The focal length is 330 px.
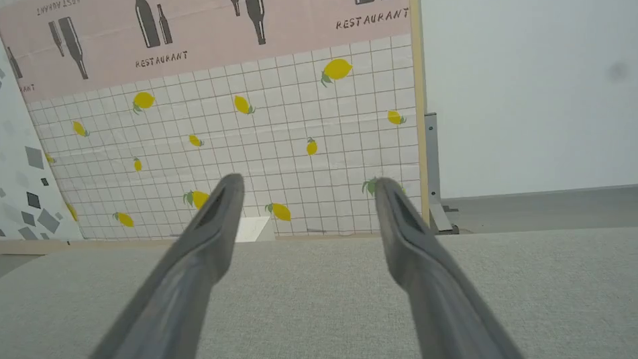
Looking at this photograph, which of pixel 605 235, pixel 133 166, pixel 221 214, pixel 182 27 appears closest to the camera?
pixel 221 214

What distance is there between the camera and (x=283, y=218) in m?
1.04

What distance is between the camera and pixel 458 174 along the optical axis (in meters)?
1.08

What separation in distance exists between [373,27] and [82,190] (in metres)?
1.14

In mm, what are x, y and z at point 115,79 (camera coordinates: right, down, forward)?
(-623, -306, 943)

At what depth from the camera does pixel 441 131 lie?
1.04m

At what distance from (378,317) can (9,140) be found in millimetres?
1452

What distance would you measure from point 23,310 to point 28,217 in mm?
1147

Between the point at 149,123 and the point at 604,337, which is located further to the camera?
the point at 149,123

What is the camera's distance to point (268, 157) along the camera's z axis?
38.06 inches

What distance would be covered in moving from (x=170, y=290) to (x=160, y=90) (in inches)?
39.99

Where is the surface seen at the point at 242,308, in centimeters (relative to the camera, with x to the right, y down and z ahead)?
(-8.2, 13.7, 35.6)

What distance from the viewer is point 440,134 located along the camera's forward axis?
1042mm

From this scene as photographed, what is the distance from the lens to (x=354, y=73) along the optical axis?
83.2cm

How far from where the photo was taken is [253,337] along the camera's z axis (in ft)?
1.04

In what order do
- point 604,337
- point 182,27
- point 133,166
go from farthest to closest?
point 133,166
point 182,27
point 604,337

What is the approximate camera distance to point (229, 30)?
0.84 metres

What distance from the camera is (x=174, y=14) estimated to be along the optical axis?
0.84 metres

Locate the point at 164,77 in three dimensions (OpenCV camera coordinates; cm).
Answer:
(-45.3, -29.9, 91.8)

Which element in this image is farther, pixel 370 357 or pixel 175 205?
pixel 175 205

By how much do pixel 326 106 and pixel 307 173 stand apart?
206mm

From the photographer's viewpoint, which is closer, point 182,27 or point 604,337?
point 604,337

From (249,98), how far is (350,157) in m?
0.33
